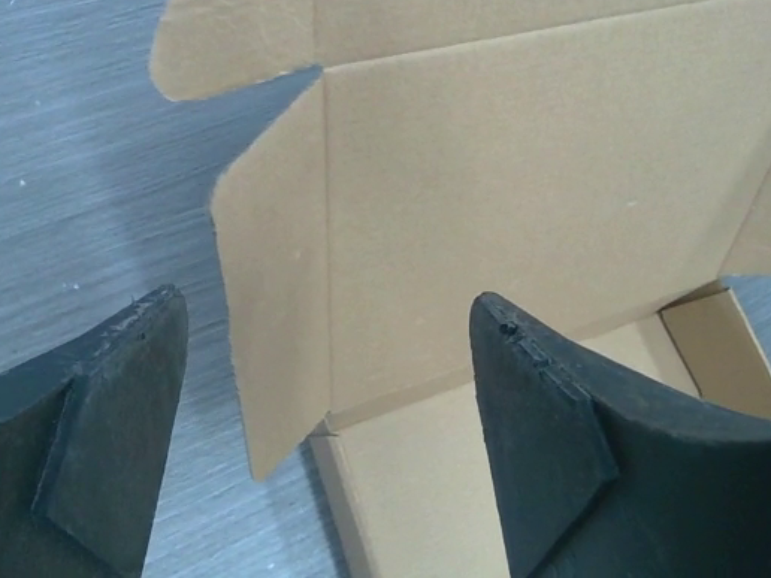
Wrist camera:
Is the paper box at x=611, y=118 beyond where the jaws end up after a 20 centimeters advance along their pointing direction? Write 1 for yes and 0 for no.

0

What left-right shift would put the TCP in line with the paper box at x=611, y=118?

About 11.6 centimeters to the right, I think.

